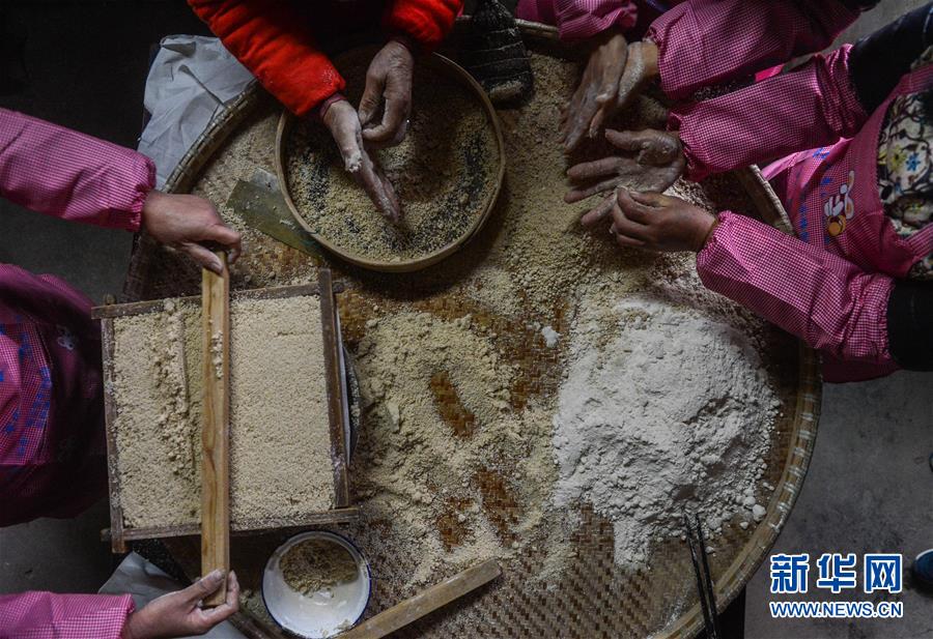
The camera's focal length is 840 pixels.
**Question:** The wooden stick @ 217,425 width?
**Answer:** I'd put it at 0.03 meters.

**Question:** Give your best guess for how wide the round wooden sieve is.
**Answer:** Around 0.32 meters across.

**Question:** Width of the white flour pile please.
**Answer:** I'd put it at 0.35 meters.

